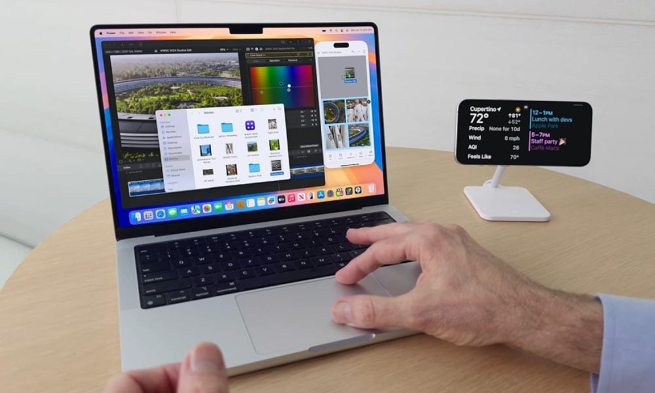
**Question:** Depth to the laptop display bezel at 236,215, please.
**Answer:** approximately 78.5 centimetres

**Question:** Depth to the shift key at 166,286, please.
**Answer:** approximately 66.6 centimetres

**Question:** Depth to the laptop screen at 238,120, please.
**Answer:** approximately 77.8 centimetres

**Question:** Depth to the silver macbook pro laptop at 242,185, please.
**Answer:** approximately 78.7 centimetres

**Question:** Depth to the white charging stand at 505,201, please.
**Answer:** approximately 86.0 centimetres

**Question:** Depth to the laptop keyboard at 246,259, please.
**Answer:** approximately 71.3 centimetres

